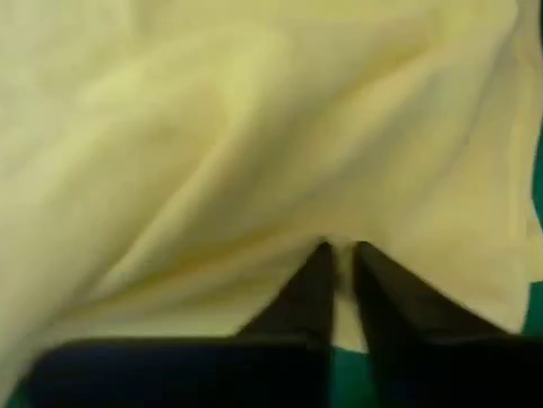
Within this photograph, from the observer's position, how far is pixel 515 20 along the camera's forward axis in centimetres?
11.5

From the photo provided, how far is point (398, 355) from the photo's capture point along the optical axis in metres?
0.067

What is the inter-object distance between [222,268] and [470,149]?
0.093 meters

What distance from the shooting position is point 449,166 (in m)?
0.119

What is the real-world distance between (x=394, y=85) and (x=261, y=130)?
0.045 meters

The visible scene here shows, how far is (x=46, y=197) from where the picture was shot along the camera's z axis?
0.108 metres

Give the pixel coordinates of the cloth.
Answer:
[339,246]

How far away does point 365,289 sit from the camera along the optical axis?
8.7cm

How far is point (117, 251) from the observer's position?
11.1cm

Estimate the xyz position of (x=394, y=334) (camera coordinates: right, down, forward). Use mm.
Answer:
(24, 25, 69)

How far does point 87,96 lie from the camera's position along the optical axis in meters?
0.108

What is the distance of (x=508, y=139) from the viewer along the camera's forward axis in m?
0.124

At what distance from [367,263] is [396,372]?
0.026 m

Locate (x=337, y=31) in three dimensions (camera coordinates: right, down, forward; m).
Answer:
(0.020, -0.053, 0.111)

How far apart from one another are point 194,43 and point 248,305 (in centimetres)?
8.1
